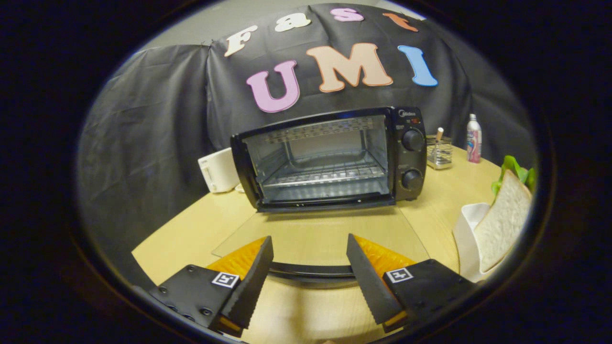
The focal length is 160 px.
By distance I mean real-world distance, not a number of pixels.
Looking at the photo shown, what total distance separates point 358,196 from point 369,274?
0.673ft

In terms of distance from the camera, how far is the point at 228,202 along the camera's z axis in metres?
0.453

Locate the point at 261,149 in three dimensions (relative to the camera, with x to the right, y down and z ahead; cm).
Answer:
(-10.2, -7.1, 31.6)

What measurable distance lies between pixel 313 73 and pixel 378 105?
35.6 cm

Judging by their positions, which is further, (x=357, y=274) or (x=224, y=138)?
(x=224, y=138)

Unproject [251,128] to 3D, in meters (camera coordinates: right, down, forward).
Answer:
(-0.328, -0.324, 0.801)

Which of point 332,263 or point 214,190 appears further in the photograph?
point 214,190

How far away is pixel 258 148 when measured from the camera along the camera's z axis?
0.304 meters

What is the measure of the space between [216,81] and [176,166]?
66.3 centimetres

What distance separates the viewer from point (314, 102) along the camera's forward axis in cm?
66.5

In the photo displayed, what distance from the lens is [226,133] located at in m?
0.836

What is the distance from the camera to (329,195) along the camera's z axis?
0.304m

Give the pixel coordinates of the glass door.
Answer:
[320,236]

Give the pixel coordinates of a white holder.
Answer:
[466, 239]

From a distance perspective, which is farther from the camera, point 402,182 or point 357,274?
point 402,182

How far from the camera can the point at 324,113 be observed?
230 mm

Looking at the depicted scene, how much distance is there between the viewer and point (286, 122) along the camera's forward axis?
243mm

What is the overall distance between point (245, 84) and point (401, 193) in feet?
3.104

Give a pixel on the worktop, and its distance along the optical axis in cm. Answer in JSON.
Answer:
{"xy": [201, 229], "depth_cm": 31.8}

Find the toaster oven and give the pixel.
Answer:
[330, 160]

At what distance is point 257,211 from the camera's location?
0.977ft
